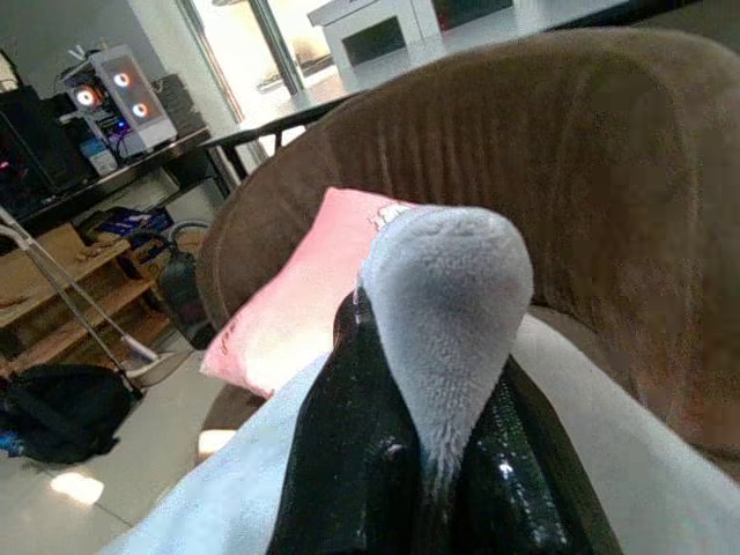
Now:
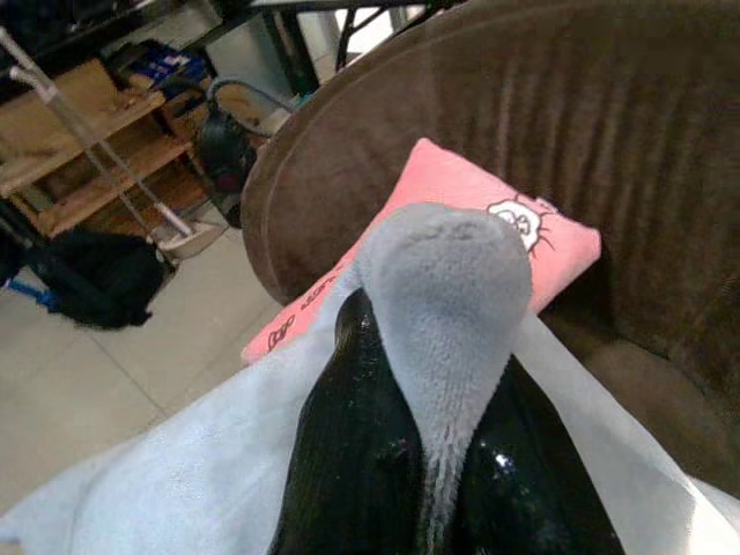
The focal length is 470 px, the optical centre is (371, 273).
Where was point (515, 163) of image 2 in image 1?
[397, 186]
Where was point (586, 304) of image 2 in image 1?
hidden
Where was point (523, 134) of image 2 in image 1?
[398, 166]
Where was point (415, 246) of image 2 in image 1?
moved
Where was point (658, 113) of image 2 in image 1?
[472, 126]
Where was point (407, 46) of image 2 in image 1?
[311, 131]
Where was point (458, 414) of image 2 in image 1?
moved
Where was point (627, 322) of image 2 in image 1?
hidden
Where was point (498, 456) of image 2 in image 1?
on the gripper
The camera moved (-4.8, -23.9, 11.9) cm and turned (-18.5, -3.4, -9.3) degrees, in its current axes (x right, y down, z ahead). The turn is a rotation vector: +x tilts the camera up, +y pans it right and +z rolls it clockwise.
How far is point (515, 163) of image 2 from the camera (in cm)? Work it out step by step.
Match in image 1: (397, 186)
Lens distortion: small
With the camera's turn undone = (397, 186) rotated by (18.5, 3.4, 9.3) degrees = (459, 21)
Parallax in y = 21 - 163 = -142 px
Pixels from centre = 21 - 273 = -252 px
Depth = (focal length * move down - pixels from centre * move ahead) / parallax = (470 * (-23.9) - (-252) * 11.9) / (-142) = (-11233 - (-2998.8)) / (-142) = -8234.2 / (-142) = 58.0 cm
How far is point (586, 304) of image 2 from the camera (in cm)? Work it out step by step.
Match in image 1: hidden, so can't triangulate
Estimated depth ≈ 60.3 cm
